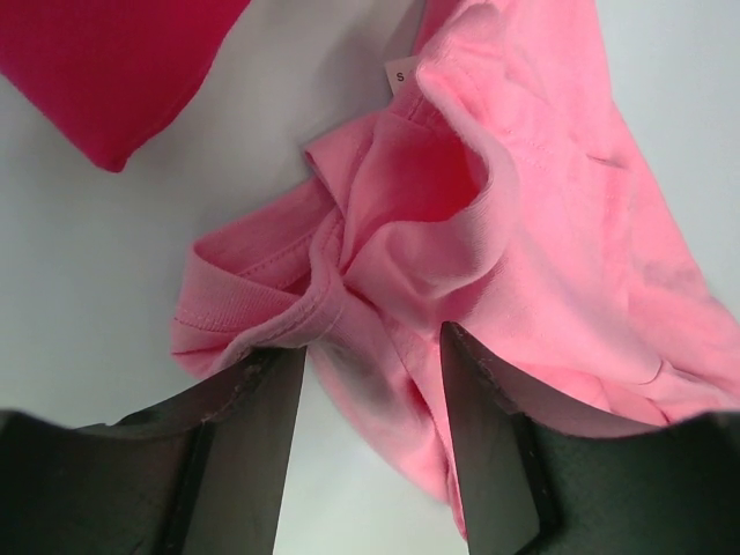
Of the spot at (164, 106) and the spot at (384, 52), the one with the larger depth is the spot at (384, 52).
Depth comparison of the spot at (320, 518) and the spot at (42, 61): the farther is the spot at (320, 518).
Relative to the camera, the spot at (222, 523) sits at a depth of 3.0in.
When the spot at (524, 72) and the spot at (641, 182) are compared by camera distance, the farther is the spot at (641, 182).
